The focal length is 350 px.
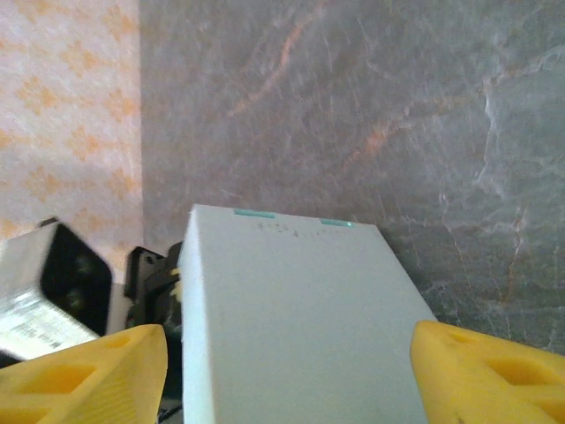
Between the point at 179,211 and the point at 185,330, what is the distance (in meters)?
0.364

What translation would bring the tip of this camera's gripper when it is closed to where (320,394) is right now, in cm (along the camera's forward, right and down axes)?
(0.7, 1.0, 1.9)

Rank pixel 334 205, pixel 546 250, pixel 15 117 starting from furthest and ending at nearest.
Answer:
pixel 15 117 > pixel 334 205 > pixel 546 250

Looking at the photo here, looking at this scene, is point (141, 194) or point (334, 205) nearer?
point (334, 205)

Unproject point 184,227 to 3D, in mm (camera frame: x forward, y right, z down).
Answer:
(465, -138, 25)

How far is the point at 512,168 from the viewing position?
138 millimetres

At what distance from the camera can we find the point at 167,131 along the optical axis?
0.501 meters

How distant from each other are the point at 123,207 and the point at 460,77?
0.639m

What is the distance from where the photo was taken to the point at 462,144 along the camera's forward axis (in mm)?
155

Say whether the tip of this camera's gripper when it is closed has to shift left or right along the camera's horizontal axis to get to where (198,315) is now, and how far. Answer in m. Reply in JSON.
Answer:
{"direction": "left", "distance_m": 0.030}

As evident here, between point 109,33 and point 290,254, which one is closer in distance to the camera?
point 290,254

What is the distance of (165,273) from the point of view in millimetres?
182

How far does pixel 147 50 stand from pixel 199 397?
60.1 cm

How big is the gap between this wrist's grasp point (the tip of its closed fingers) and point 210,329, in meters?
0.026

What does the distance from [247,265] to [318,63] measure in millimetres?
158

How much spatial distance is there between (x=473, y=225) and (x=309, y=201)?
0.115 meters

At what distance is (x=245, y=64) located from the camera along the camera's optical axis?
0.307 m

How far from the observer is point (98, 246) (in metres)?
0.642

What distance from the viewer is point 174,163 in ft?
1.583

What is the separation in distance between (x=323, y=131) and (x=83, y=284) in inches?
6.38

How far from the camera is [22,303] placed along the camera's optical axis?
122 mm

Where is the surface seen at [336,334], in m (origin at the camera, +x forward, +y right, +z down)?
(0.119, 0.018, 0.043)

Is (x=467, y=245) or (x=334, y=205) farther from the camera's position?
(x=334, y=205)

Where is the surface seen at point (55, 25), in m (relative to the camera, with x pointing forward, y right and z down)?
(0.557, -0.376, -0.299)

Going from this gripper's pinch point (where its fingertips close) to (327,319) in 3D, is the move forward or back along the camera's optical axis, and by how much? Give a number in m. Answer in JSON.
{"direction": "forward", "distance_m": 0.030}

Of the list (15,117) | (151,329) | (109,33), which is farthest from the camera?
(109,33)

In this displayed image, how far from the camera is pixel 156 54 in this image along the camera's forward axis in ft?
1.724
